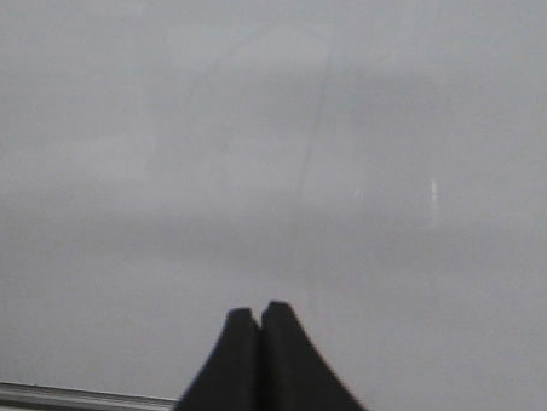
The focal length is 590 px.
The depth of point (220, 357) is 93 millimetres.
Relative to the camera, point (137, 220) sits at a depth of 324 millimetres.
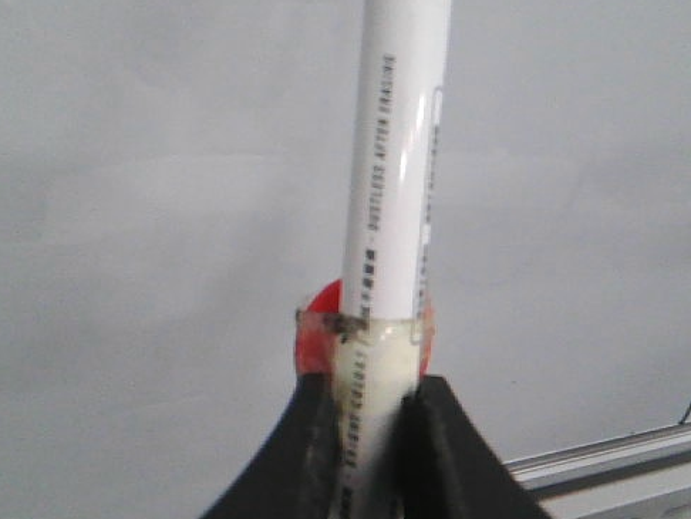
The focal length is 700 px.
The depth of point (175, 396) is 227 millimetres.
Relative to the camera, point (535, 36) sits at a depth of 185 millimetres.
